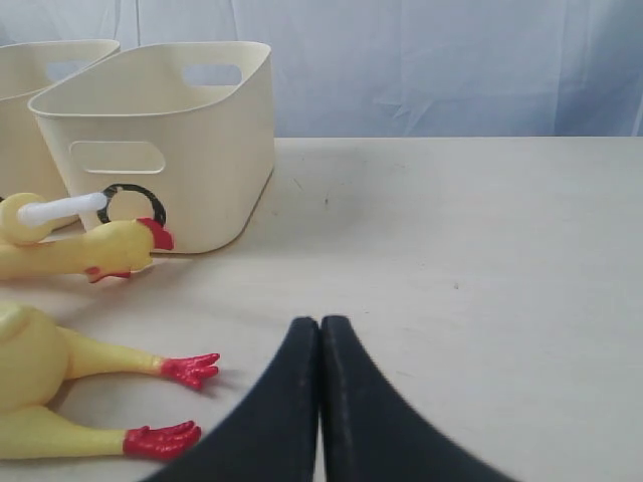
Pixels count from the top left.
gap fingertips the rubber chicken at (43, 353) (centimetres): 25.8
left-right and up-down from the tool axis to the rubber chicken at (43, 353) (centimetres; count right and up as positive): -16.8, -11.3
